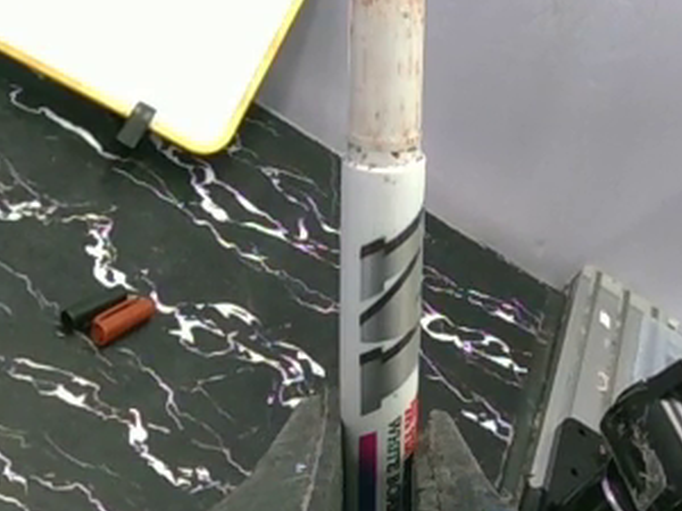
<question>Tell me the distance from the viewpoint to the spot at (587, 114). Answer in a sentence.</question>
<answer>From where the picture was taken, the spot at (587, 114) is about 73.9 centimetres away.</answer>
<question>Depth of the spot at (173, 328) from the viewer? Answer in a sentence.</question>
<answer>The z-distance from the camera to the spot at (173, 328) is 57.1 centimetres.</answer>
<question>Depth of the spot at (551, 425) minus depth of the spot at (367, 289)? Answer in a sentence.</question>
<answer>The depth gap between the spot at (367, 289) and the farther spot at (551, 425) is 54.2 centimetres.</answer>
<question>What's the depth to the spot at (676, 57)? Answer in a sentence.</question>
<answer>As far as I can tell, the spot at (676, 57) is 69.5 centimetres from the camera.</answer>
